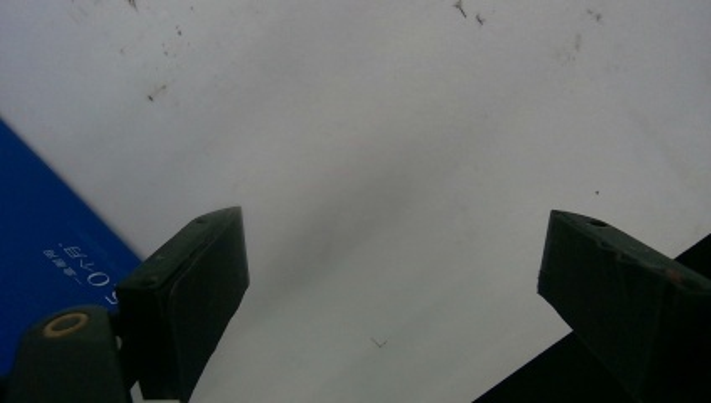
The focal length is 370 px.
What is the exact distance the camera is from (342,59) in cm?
16.3

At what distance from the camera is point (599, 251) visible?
7.3 centimetres

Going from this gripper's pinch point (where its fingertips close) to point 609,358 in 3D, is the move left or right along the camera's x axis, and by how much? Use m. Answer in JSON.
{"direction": "right", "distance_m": 0.040}

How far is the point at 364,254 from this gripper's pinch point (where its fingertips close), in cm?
6.9

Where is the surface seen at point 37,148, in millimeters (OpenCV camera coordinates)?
(-148, -25, 168)

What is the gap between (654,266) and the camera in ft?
0.208

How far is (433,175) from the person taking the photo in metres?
0.173

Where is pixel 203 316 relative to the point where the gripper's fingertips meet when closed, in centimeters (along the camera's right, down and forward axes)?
(-4.1, 1.6, -3.8)

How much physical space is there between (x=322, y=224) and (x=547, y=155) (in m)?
0.112

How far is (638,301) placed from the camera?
0.210 feet

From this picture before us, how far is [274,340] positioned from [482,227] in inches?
4.73

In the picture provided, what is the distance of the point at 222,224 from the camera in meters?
0.089

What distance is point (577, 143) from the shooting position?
6.75 inches

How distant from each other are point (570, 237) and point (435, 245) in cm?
9.9

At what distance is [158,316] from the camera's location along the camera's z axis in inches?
2.44

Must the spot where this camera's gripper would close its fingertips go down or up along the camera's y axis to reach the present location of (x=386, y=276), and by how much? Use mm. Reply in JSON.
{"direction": "down", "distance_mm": 30}

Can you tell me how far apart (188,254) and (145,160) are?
12.0cm

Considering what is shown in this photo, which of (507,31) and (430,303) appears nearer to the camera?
(507,31)

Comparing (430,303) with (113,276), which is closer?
(113,276)

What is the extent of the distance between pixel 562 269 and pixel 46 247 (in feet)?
0.576

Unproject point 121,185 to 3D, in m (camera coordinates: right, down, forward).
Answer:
(-0.111, -0.008, 0.172)

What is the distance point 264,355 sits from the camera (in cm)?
19.0

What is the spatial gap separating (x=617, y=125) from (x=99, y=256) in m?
0.242

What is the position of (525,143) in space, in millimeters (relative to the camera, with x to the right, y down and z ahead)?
(80, -28, 171)
